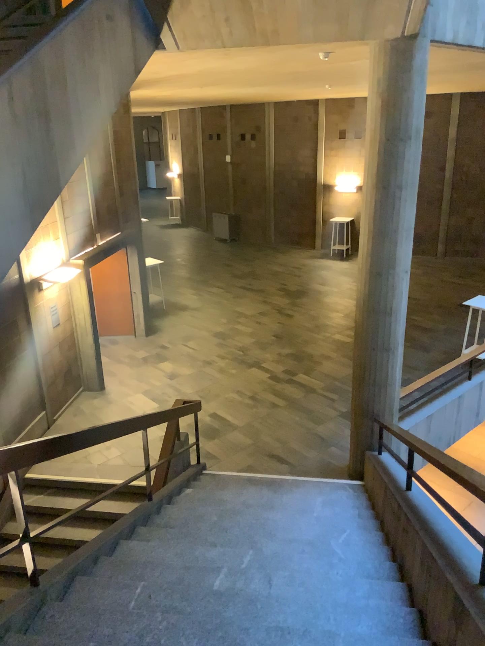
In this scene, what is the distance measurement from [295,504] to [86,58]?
396cm

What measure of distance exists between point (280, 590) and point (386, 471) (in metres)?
1.54

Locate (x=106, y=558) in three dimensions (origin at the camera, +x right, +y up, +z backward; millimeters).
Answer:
(-863, -1544, -3414)

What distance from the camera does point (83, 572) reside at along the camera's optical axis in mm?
3195

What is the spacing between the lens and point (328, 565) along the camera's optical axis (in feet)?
11.3

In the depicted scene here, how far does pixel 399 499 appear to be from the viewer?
12.2ft

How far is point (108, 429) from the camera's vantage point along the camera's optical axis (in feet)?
11.0

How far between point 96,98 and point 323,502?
12.8 feet

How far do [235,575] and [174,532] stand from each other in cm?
88

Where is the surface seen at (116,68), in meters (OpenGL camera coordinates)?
(-0.99, 1.97, -4.25)

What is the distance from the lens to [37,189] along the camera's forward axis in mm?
2980

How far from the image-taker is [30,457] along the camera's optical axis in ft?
8.52

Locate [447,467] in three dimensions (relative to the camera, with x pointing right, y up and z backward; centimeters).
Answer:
(105, -77, -274)

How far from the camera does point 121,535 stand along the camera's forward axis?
150 inches

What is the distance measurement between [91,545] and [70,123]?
2681 millimetres

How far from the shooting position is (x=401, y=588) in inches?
124

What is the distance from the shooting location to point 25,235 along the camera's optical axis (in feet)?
9.53
